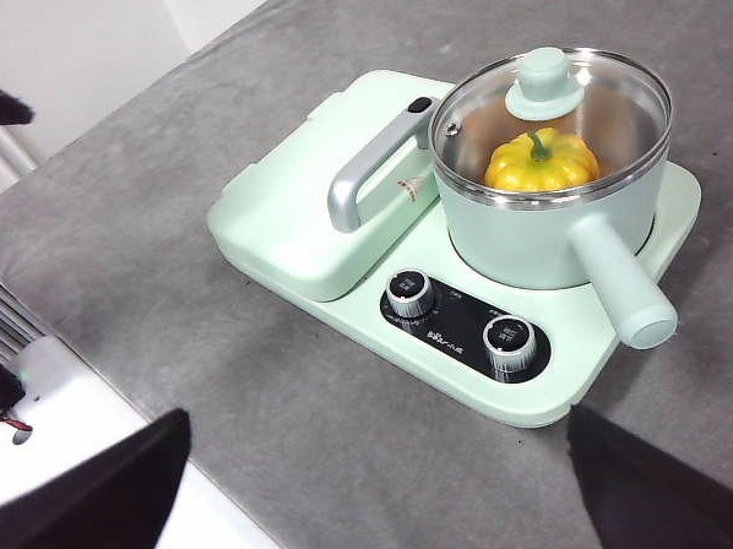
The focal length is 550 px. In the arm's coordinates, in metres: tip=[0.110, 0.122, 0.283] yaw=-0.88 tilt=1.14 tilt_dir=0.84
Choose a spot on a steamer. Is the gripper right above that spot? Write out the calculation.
Steamer: pixel (533, 226)
Spot straight below the gripper: below the image
Offset right in the image ≈ 0.059 m
Offset up in the image ≈ 0.204 m
Image right, in the arm's axes = (cos(yaw), sin(yaw)) = (cos(-0.88), sin(-0.88)) = (0.637, -0.771)
Image up, in the arm's axes = (-sin(yaw), cos(yaw)) = (0.771, 0.637)
Move = offset right × image right + offset up × image up = 0.059 × (0.637, -0.771) + 0.204 × (0.771, 0.637) = (0.195, 0.084) m
Goal = tip + move = (0.110, 0.122) + (0.195, 0.084) = (0.305, 0.206) m
Distance to move = √(0.195² + 0.084²) = 0.212 m
Lined up (within 0.02 m)? 0.212 ≥ 0.02, so no
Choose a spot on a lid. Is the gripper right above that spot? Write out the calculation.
Lid: pixel (541, 85)
Spot straight below the gripper: below the image
Offset right in the image ≈ 0.078 m
Offset up in the image ≈ 0.256 m
Image right, in the arm's axes = (cos(yaw), sin(yaw)) = (cos(-0.88), sin(-0.88)) = (0.637, -0.771)
Image up, in the arm's axes = (-sin(yaw), cos(yaw)) = (0.771, 0.637)
Move = offset right × image right + offset up × image up = 0.078 × (0.637, -0.771) + 0.256 × (0.771, 0.637) = (0.247, 0.103) m
Goal = tip + move = (0.110, 0.122) + (0.247, 0.103) = (0.357, 0.225) m
Distance to move = √(0.247² + 0.103²) = 0.268 m
Lined up (within 0.02 m)? 0.268 ≥ 0.02, so no
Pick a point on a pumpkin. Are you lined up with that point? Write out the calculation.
Pumpkin: pixel (541, 159)
Spot straight below the gripper: below the image
Offset right in the image ≈ 0.077 m
Offset up in the image ≈ 0.284 m
Image right, in the arm's axes = (cos(yaw), sin(yaw)) = (cos(-0.88), sin(-0.88)) = (0.637, -0.771)
Image up, in the arm's axes = (-sin(yaw), cos(yaw)) = (0.771, 0.637)
Move = offset right × image right + offset up × image up = 0.077 × (0.637, -0.771) + 0.284 × (0.771, 0.637) = (0.268, 0.122) m
Goal = tip + move = (0.110, 0.122) + (0.268, 0.122) = (0.378, 0.244) m
Distance to move = √(0.268² + 0.122²) = 0.294 m
Lined up (within 0.02 m)? 0.294 ≥ 0.02, so no
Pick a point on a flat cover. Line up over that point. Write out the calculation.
Flat cover: pixel (300, 216)
Spot straight below the gripper: below the image
Offset right in the image ≈ -0.116 m
Offset up in the image ≈ 0.296 m
Image right, in the arm's axes = (cos(yaw), sin(yaw)) = (cos(-0.88), sin(-0.88)) = (0.637, -0.771)
Image up, in the arm's axes = (-sin(yaw), cos(yaw)) = (0.771, 0.637)
Move = offset right × image right + offset up × image up = -0.116 × (0.637, -0.771) + 0.296 × (0.771, 0.637) = (0.154, 0.278) m
Goal = tip + move = (0.110, 0.122) + (0.154, 0.278) = (0.264, 0.400) m
Distance to move = √(0.154² + 0.278²) = 0.318 m
Lined up already (within 0.02 m)? 0.318 ≥ 0.02, so no
